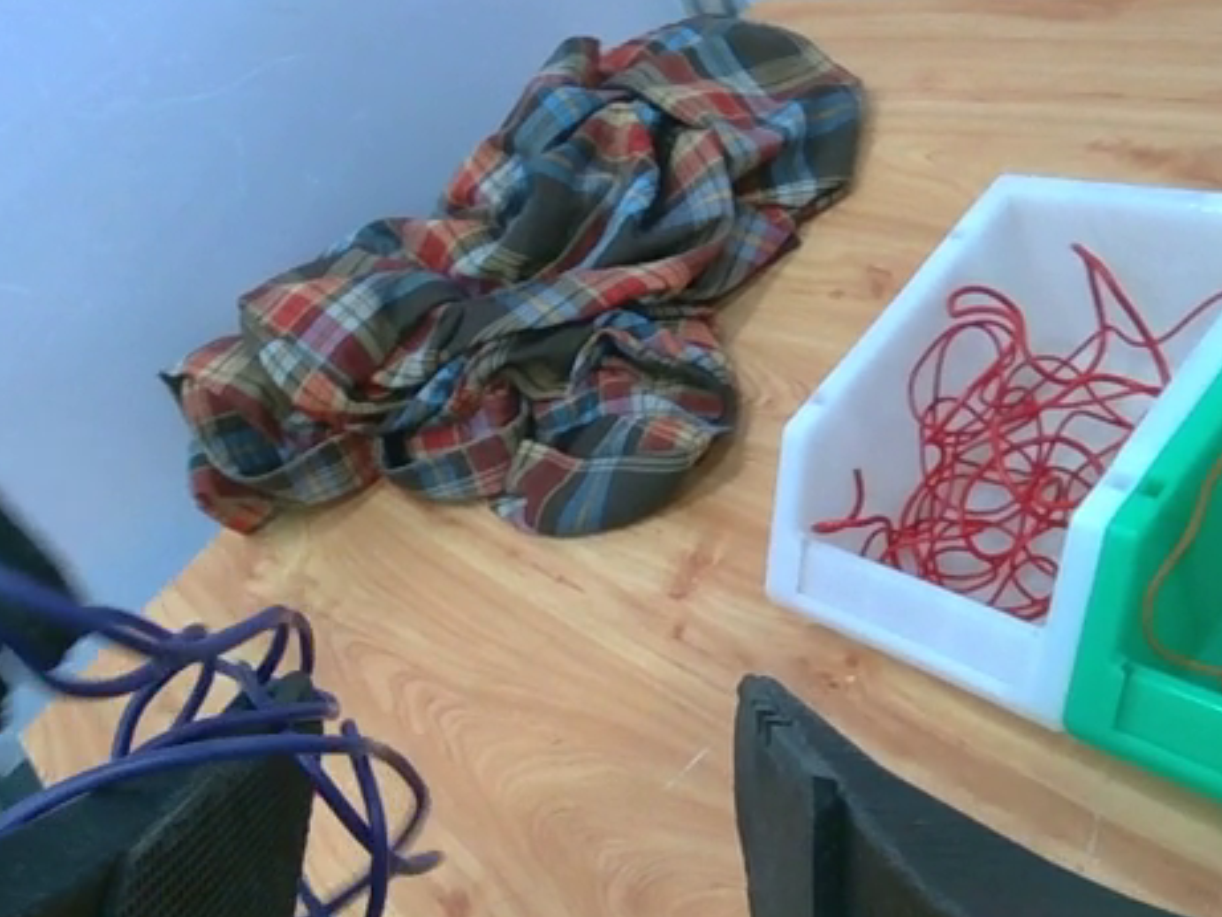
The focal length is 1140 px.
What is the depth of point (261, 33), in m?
0.660
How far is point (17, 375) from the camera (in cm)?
64.3
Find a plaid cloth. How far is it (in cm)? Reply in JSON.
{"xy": [481, 359], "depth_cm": 56.0}
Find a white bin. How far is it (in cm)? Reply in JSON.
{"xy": [1183, 239], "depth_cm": 38.3}
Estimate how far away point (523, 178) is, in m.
0.593
